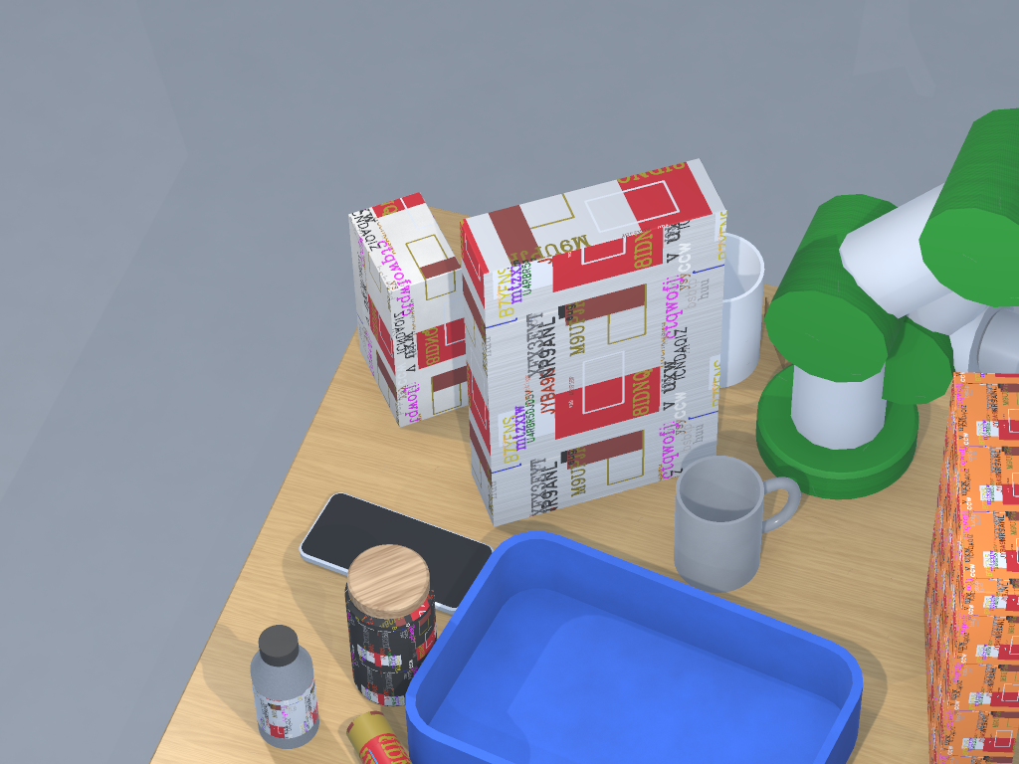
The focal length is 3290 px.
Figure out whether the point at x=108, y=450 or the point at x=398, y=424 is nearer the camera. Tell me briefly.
Closer: the point at x=398, y=424
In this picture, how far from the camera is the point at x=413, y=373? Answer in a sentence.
It's 2.72 meters away.
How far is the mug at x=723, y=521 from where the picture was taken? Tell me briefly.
2.69 meters from the camera.
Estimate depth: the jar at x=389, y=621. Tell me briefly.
Estimated at 2.50 meters.
